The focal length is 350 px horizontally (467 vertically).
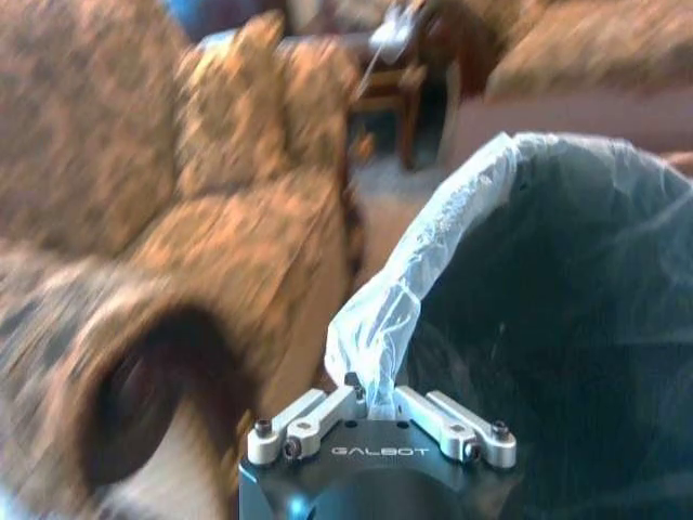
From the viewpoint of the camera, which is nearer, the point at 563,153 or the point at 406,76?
the point at 563,153

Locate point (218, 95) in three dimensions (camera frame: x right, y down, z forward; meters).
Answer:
(-0.427, -0.396, 1.109)

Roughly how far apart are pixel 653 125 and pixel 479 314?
73.5cm

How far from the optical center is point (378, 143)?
73.18 inches

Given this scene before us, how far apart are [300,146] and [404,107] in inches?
28.48

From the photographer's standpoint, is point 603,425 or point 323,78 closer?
point 603,425

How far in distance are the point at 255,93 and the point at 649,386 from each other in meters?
1.066

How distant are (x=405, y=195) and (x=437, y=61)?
1.510 feet

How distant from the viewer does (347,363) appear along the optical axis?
18.1 centimetres

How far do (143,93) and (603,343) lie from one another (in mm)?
1147

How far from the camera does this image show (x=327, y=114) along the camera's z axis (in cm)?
111.6

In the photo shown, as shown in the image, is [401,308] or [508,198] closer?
[401,308]

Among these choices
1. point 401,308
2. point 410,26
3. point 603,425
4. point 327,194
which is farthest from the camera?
point 410,26

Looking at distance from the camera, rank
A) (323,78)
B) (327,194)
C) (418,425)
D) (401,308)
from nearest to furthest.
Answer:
(418,425), (401,308), (327,194), (323,78)

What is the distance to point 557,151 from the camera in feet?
0.700

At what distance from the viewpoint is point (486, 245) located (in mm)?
254

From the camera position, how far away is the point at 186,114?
45.18 inches

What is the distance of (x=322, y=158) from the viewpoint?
44.58 inches

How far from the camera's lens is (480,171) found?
19.4 centimetres

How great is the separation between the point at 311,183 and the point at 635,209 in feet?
2.753

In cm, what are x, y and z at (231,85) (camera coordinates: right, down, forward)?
(-37.7, -41.2, 108.5)

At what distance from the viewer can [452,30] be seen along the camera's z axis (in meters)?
1.385

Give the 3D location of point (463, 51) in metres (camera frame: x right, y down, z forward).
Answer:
(0.451, -0.642, 1.423)
